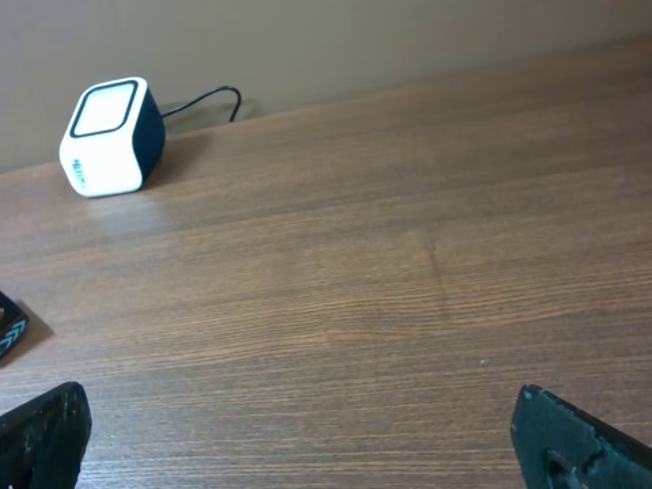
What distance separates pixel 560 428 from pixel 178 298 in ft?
0.954

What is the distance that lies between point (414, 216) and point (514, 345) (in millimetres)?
135

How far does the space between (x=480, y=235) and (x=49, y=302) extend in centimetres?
34.5

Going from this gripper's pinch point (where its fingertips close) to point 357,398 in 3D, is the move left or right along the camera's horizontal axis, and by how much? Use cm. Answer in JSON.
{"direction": "right", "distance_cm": 2.3}

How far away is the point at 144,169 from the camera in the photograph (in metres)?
0.473

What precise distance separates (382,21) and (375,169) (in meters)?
0.227

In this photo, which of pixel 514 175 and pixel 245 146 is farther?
pixel 245 146

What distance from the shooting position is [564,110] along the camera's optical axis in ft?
1.436

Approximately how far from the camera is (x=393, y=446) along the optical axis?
0.709 feet

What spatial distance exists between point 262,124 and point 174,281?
10.92 inches

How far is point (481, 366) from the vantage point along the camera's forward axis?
0.792 feet

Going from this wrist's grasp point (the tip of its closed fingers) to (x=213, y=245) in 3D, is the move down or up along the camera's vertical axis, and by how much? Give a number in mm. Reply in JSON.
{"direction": "up", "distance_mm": 34}

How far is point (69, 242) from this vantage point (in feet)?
1.372

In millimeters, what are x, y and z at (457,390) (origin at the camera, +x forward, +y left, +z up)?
(233, -68, -76)

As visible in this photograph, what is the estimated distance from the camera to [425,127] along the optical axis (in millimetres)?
464

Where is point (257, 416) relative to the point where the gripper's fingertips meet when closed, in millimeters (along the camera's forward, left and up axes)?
(147, 32, -60)

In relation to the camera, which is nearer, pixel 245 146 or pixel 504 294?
pixel 504 294

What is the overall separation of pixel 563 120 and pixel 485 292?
23.8cm

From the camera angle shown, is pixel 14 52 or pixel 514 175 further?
pixel 14 52

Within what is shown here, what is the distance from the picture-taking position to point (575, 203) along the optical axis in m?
0.330

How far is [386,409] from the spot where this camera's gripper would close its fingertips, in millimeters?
151

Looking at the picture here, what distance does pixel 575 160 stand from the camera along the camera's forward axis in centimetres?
37.0

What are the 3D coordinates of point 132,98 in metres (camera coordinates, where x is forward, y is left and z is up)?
(0.477, 0.216, 0.163)

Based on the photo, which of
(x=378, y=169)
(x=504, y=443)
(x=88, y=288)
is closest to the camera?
(x=504, y=443)

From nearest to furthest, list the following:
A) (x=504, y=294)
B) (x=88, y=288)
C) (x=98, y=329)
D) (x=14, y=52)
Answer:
(x=504, y=294) < (x=98, y=329) < (x=88, y=288) < (x=14, y=52)

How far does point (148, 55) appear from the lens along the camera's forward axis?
0.537m

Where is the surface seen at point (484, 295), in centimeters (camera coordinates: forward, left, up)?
(27.9, -9.8, -3.2)
